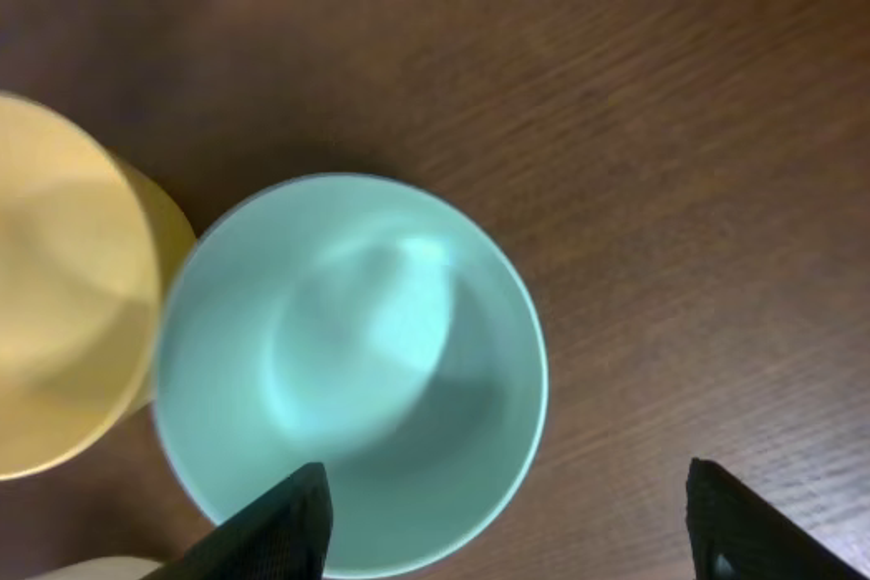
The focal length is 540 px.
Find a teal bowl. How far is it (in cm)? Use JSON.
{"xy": [353, 355], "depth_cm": 20.5}
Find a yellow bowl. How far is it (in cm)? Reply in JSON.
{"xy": [83, 239], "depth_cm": 20.8}
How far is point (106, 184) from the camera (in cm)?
20.4
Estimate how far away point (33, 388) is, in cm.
20.4
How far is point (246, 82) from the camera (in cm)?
20.7
